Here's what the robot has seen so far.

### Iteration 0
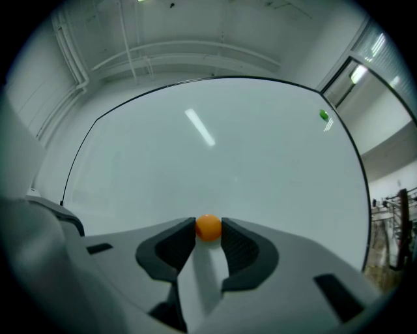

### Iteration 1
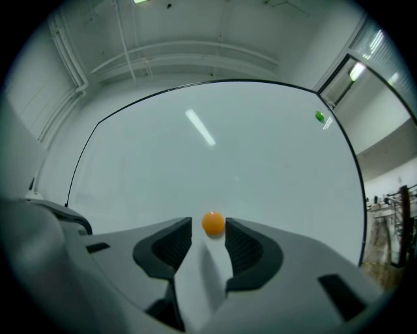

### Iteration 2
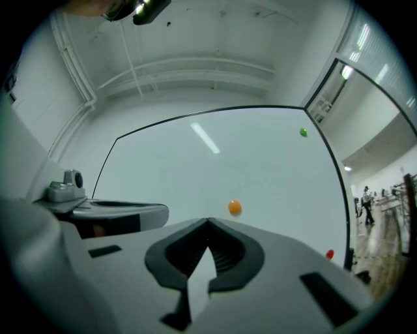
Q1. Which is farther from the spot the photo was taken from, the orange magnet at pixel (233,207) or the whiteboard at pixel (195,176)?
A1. whiteboard

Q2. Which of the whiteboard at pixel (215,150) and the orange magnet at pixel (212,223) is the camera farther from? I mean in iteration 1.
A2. whiteboard

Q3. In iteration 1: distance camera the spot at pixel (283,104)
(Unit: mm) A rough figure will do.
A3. 188

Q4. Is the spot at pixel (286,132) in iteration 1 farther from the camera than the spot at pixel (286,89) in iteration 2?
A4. No

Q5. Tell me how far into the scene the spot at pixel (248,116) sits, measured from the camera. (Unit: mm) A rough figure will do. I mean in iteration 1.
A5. 186

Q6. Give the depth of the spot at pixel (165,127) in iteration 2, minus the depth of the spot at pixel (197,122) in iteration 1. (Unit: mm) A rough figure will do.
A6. 226

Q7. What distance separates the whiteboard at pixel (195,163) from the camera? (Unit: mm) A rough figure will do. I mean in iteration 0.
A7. 147

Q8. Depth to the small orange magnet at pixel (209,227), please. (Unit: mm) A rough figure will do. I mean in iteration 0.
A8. 100

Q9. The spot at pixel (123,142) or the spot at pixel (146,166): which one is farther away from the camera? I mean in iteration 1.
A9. spot at pixel (123,142)

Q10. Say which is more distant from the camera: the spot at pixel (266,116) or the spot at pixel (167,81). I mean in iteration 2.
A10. spot at pixel (167,81)

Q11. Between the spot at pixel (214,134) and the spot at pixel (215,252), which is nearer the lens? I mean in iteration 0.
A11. spot at pixel (215,252)

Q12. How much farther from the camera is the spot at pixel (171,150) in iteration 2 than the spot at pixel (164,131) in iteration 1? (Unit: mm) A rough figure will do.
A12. 140

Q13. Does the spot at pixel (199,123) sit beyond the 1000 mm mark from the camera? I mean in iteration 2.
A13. No

